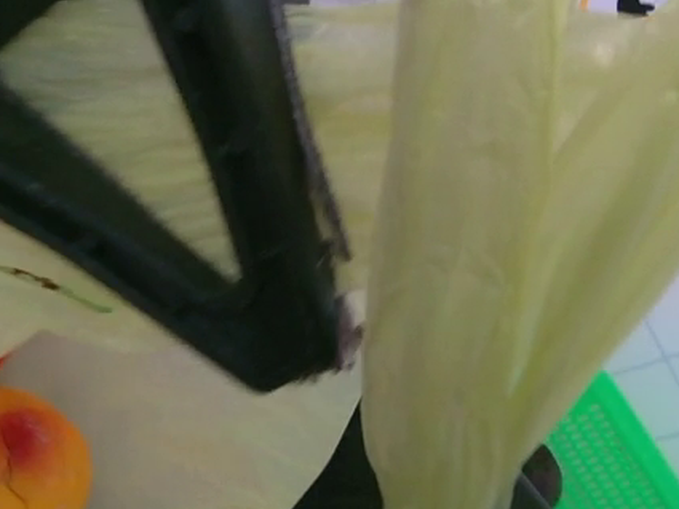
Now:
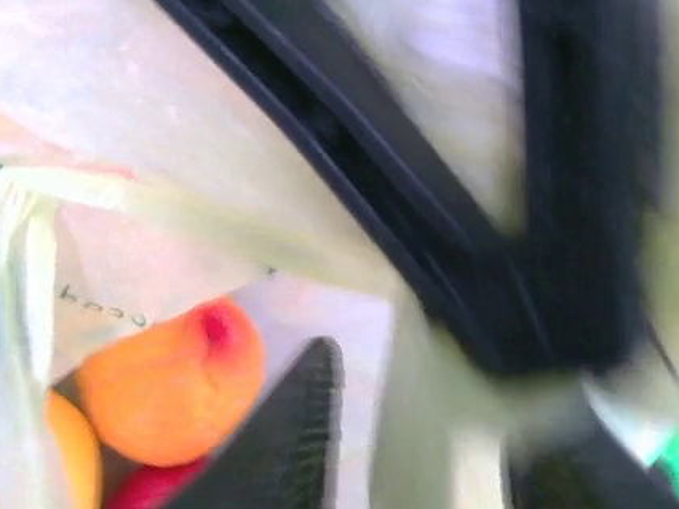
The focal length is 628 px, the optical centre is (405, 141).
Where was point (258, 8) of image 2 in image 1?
moved
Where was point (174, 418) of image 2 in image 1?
out of view
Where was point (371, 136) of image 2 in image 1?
moved
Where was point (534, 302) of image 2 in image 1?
on the gripper
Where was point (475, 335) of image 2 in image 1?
on the gripper
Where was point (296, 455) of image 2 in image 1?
on the gripper
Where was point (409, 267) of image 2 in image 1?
on the gripper
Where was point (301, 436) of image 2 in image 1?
on the gripper
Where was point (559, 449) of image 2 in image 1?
on the gripper
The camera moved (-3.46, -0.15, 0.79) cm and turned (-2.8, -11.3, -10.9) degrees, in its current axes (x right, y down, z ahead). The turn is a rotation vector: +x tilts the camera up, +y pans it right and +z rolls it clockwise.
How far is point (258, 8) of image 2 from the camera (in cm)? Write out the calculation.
Same point in image 1: it moved, so can't triangulate
Depth by eye ≈ 6.5 cm
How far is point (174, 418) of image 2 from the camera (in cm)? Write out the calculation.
Same point in image 1: out of view, so can't triangulate
Depth by eye ≈ 23.2 cm
